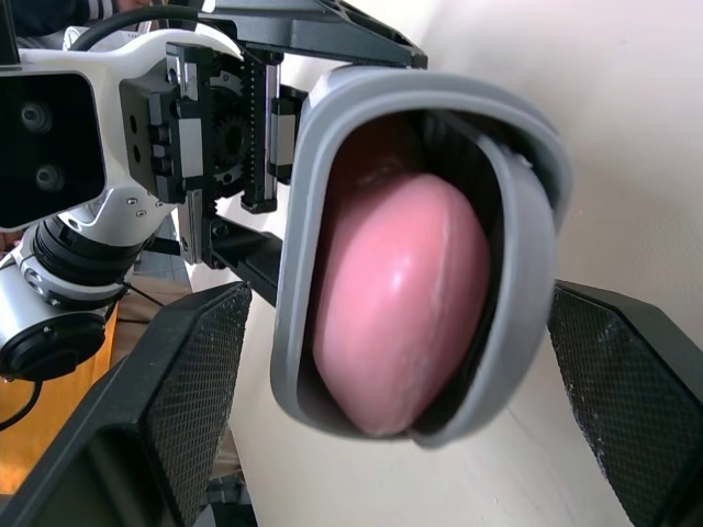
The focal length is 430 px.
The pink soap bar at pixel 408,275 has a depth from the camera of 2.3 inches.
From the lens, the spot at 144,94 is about 5.1 inches away.
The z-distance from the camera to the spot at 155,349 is 2.6 inches.
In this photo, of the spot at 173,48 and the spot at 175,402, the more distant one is the spot at 173,48.
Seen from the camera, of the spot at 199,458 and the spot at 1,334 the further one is the spot at 1,334.
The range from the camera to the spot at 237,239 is 6.3 inches.
